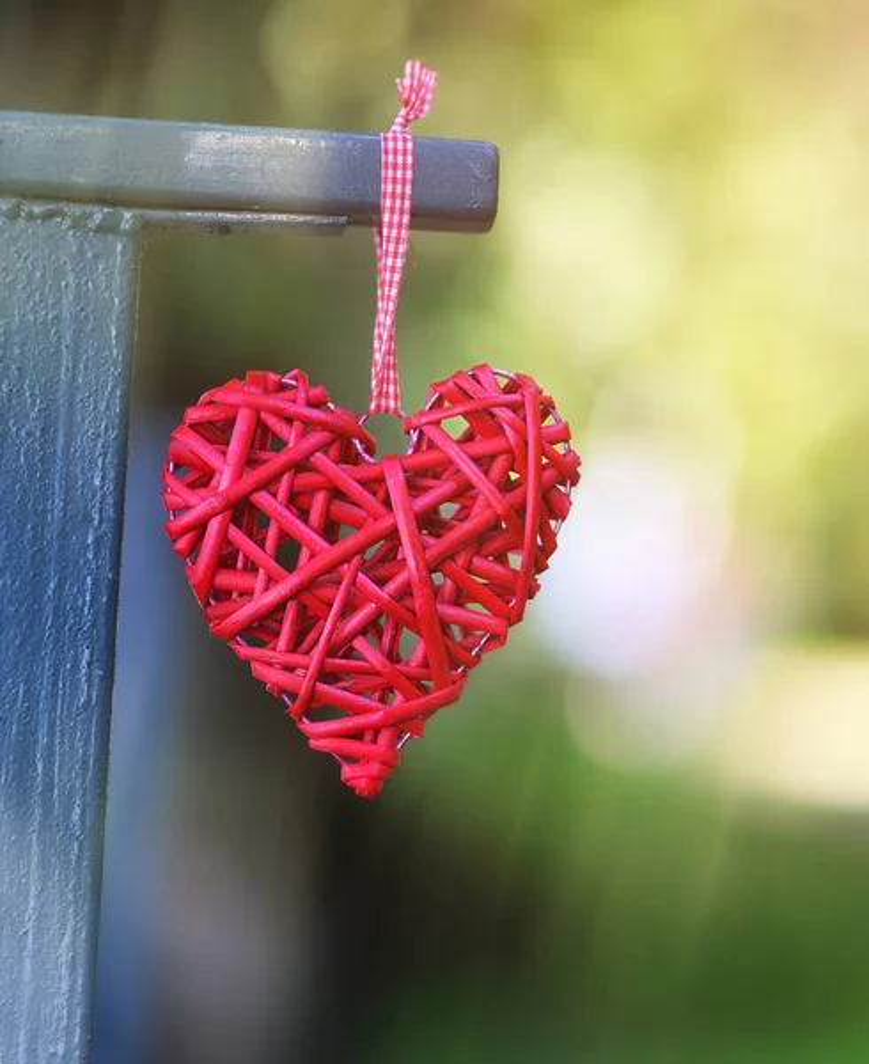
1. How far away from the viewer does the point at (169, 211) sit? Answer in a sentence.
From the lens, the point at (169, 211) is about 407 millimetres away.
2. distance camera the checkered ribbon near (398, 229)
Answer in a sentence.
The image puts the checkered ribbon near (398, 229) at a depth of 403 millimetres.
3. Are the camera and the woven heart ornament separated by more than 500 millimetres? (yes/no)
no
4. Guess how far the point at (247, 495) is from the lens. Answer in a sentence.
The point at (247, 495) appears at a camera distance of 377 millimetres.
5. If you measured straight from the woven heart ornament near (371, 527) to the checkered ribbon near (398, 229) with a ruler, what would you get? Answer in a sentence.
From the woven heart ornament near (371, 527) to the checkered ribbon near (398, 229) it is 80 millimetres.
6. Under 700 millimetres from the camera, the point at (18, 825)? (yes/no)
yes
7. Quick sanity check: the point at (382, 515) more than 200 millimetres out from the camera? (yes/no)
yes
